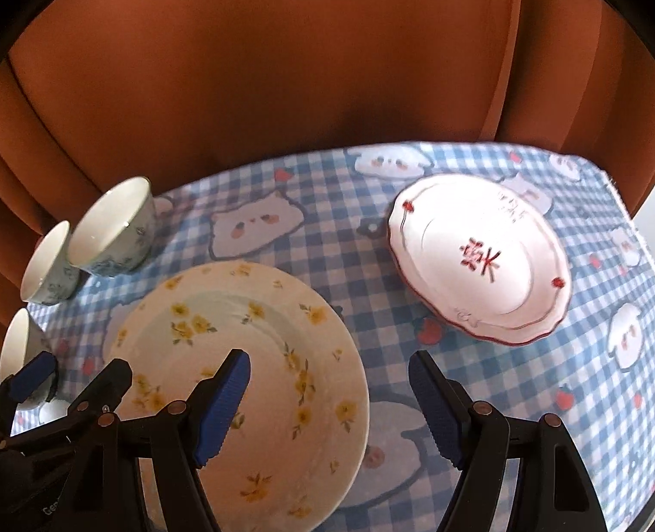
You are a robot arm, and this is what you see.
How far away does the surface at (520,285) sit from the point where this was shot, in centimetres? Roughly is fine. 19 centimetres
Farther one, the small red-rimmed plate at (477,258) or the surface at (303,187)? The surface at (303,187)
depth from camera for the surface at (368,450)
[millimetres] 139 millimetres
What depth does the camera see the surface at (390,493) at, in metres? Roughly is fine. 0.12 metres
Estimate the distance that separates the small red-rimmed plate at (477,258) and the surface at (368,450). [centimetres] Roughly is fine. 18 centimetres
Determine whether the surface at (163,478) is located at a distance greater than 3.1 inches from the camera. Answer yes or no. No
